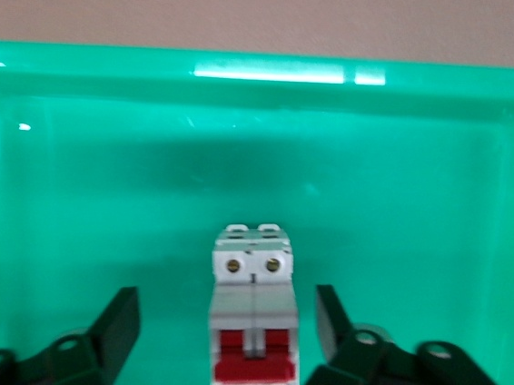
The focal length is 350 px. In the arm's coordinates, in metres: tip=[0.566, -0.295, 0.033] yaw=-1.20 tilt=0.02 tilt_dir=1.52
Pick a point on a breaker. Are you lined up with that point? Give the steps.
Breaker: pixel (252, 310)
Going straight down, the gripper lands at: (227, 296)
Offset right in the image ≈ 0.012 m
Offset up in the image ≈ 0.003 m
Image right, in the arm's axes = (cos(yaw), sin(yaw)) = (cos(-1.20), sin(-1.20)) = (0.362, -0.932)
Image up, in the arm's axes = (-sin(yaw), cos(yaw)) = (0.932, 0.362)
Move = offset right · image right + offset up · image up = 0.012 · (0.362, -0.932) + 0.003 · (0.932, 0.362) = (0.007, -0.010) m
Target = tip + move = (0.566, -0.295) + (0.007, -0.010) = (0.573, -0.305) m
Distance to move = √(0.007² + (-0.010)²) = 0.012 m
Lined up (within 0.02 m)? 0.012 < 0.02, so yes
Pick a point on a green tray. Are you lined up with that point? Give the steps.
Green tray: pixel (107, 160)
Going straight down, the gripper lands at: (227, 296)
Offset right in the image ≈ -0.069 m
Offset up in the image ≈ 0.061 m
Image right, in the arm's axes = (cos(yaw), sin(yaw)) = (cos(-1.20), sin(-1.20)) = (0.362, -0.932)
Image up, in the arm's axes = (-sin(yaw), cos(yaw)) = (0.932, 0.362)
Move = offset right · image right + offset up · image up = -0.069 · (0.362, -0.932) + 0.061 · (0.932, 0.362) = (0.032, 0.086) m
Target = tip + move = (0.566, -0.295) + (0.032, 0.086) = (0.598, -0.209) m
Distance to move = √(0.032² + 0.086²) = 0.092 m
Lined up (within 0.02 m)? 0.092 ≥ 0.02, so no
